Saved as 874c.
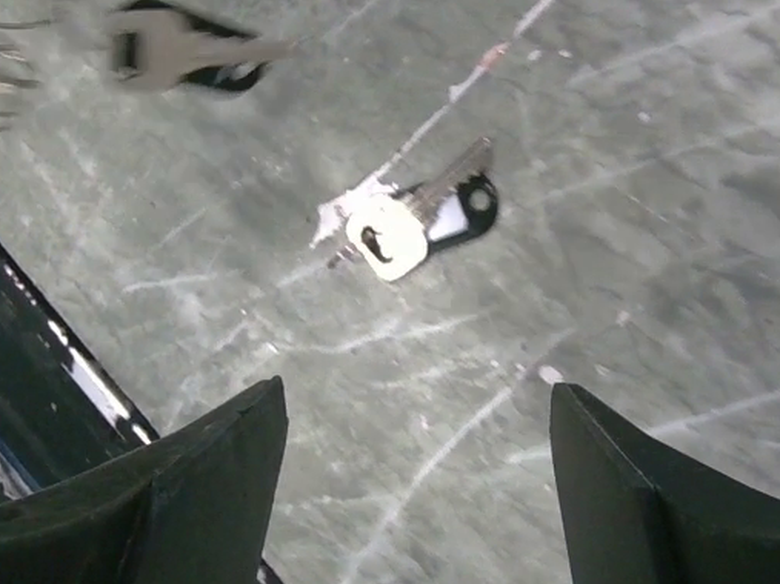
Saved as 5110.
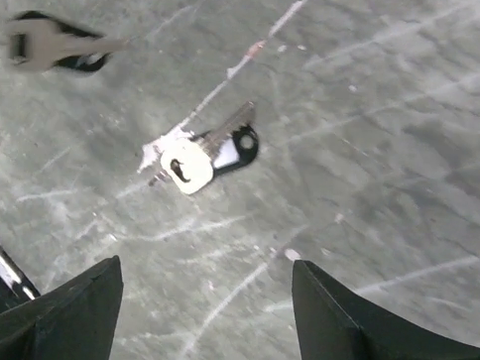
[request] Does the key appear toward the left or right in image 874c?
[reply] left
